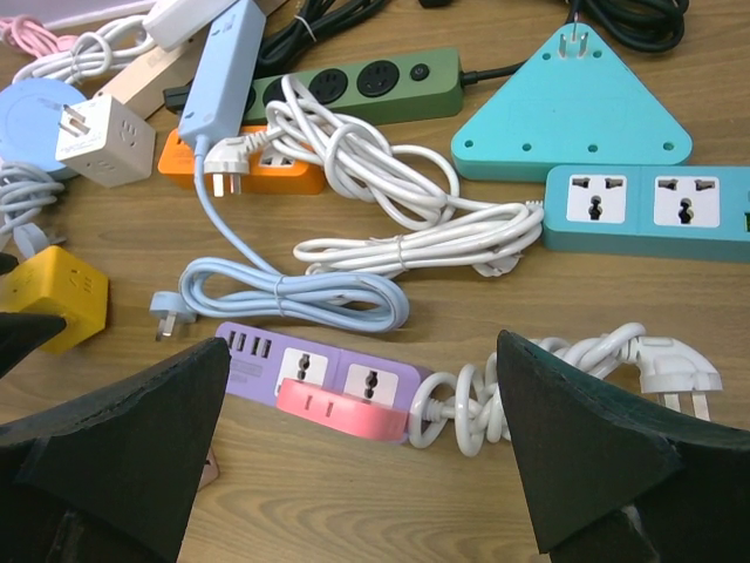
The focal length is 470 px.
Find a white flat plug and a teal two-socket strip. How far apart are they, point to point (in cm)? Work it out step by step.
White flat plug: at (668, 364), depth ≈ 22.7 cm
Teal two-socket strip: at (650, 211), depth ≈ 27.7 cm
Gap in the image plane ≈ 8.6 cm
Depth gap = 27.7 − 22.7 = 5.0 cm
Straight-line distance = √(gap in the image plane² + depth gap²) = √(8.6² + 5.0²) = 9.9 cm
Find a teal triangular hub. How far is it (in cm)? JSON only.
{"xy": [574, 112], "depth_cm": 31.3}
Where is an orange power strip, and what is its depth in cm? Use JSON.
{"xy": [246, 174], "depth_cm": 37.1}
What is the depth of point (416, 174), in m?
0.320
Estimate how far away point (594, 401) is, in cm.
8.9
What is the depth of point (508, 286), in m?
0.320
